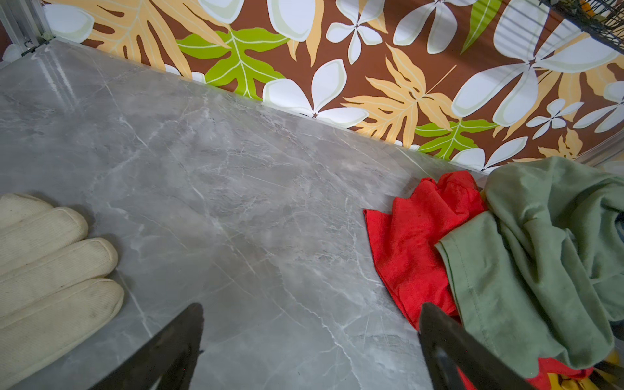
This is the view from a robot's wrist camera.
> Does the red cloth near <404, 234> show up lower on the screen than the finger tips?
no
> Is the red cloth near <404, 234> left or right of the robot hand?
right
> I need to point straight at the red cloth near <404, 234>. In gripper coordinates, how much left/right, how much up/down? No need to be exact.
right: 14 cm; down: 10 cm
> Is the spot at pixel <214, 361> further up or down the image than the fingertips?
down
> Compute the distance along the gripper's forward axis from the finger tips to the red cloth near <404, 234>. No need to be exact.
~19 cm
